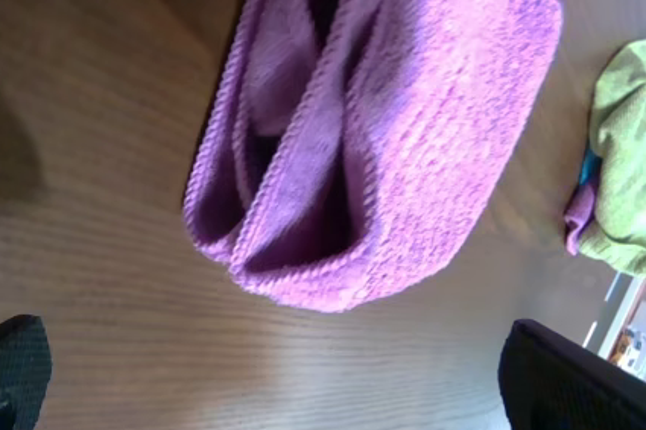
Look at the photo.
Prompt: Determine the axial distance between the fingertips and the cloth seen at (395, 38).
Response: Roughly 5.2 cm

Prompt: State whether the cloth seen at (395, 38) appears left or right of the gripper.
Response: Right

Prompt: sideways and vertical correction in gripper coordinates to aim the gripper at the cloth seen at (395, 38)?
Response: 3.2 cm to the right, 4.8 cm up

